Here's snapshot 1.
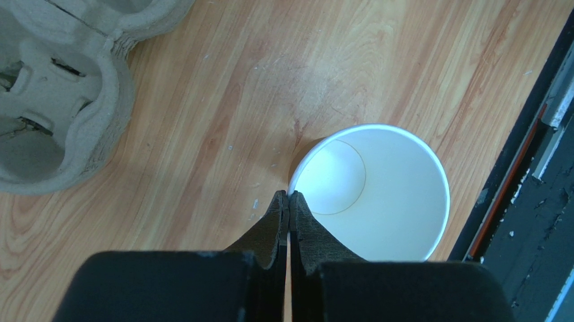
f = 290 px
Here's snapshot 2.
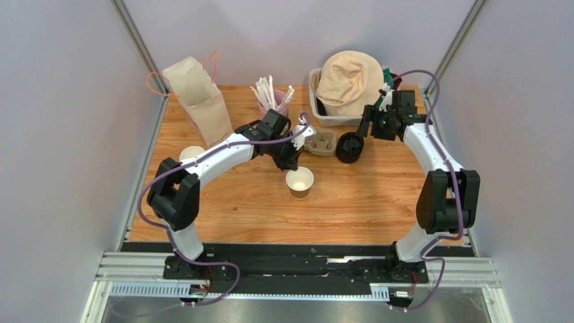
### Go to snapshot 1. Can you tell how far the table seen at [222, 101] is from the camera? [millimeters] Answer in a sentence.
Measured from the camera, the table seen at [222, 101] is 239 millimetres away.

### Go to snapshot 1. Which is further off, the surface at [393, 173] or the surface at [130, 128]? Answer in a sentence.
Of the surface at [393, 173] and the surface at [130, 128], the camera is farther from the surface at [130, 128].

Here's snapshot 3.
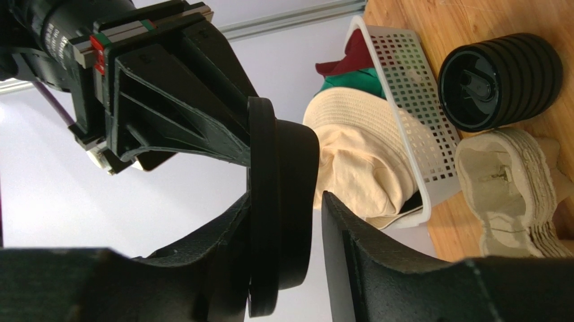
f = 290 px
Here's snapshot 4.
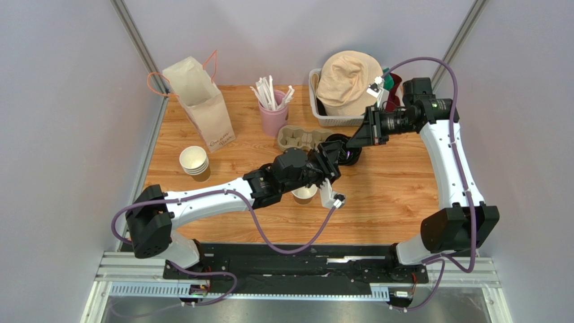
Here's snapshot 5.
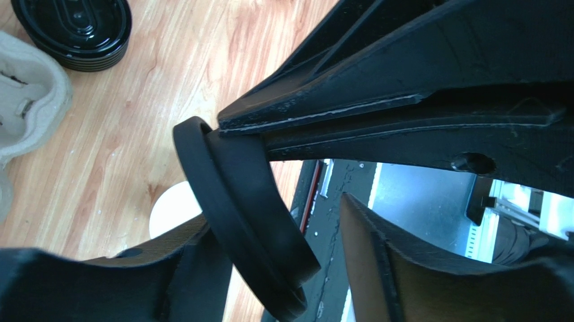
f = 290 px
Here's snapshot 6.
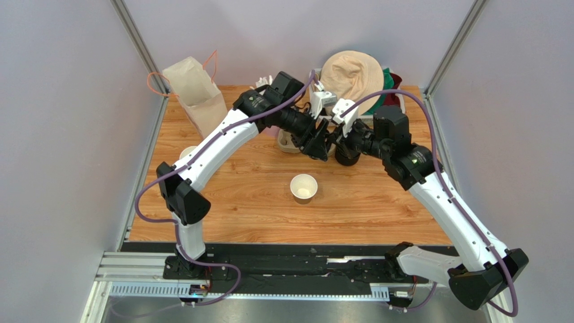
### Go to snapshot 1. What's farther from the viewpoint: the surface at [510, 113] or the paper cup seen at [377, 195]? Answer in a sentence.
Of the surface at [510, 113] and the paper cup seen at [377, 195], the more remote from the camera is the surface at [510, 113].

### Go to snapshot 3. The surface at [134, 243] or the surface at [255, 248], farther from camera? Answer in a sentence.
Of the pair the surface at [134, 243] and the surface at [255, 248], the one farther out is the surface at [134, 243].

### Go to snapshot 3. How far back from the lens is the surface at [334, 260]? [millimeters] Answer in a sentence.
The distance between the lens and the surface at [334, 260] is 103 millimetres.

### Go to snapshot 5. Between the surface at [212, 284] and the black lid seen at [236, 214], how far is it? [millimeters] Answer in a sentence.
The surface at [212, 284] lies at a distance from the black lid seen at [236, 214] of about 31 millimetres.

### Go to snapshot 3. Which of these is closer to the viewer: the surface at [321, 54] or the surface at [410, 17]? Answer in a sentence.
Looking at the surface at [321, 54] and the surface at [410, 17], what sits nearer the lens is the surface at [410, 17].

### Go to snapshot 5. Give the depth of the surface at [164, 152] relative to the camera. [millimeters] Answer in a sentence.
The photo places the surface at [164, 152] at a depth of 375 millimetres.

